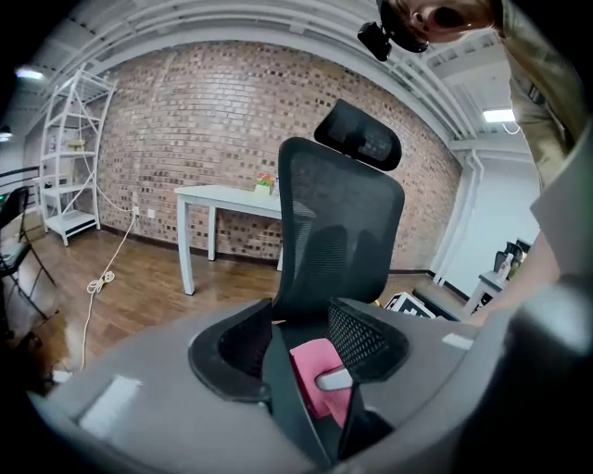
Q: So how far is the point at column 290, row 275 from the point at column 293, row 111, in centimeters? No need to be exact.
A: 137 centimeters
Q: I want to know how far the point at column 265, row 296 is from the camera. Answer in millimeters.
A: The depth is 1041 millimeters.
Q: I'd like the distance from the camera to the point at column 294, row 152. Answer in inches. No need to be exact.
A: Looks like 12 inches.
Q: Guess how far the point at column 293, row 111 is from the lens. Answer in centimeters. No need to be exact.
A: Roughly 102 centimeters.
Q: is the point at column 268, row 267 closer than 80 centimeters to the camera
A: no
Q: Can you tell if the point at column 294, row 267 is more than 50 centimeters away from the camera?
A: no
